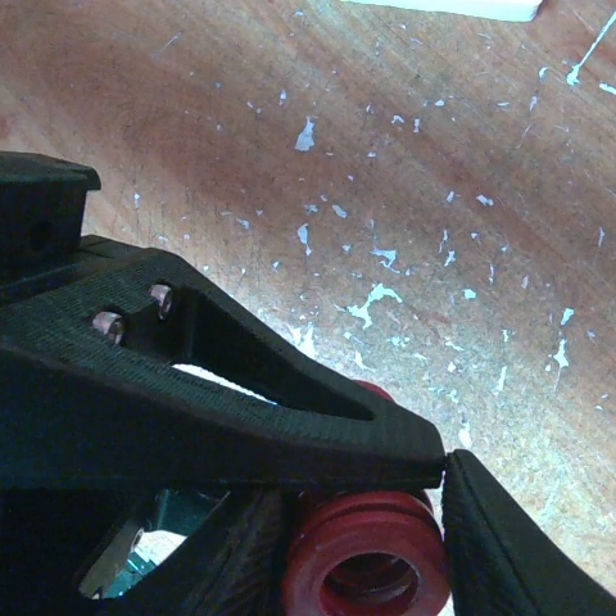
I want to know how far the spring is from the camera. -> Looks like 0.09 m.
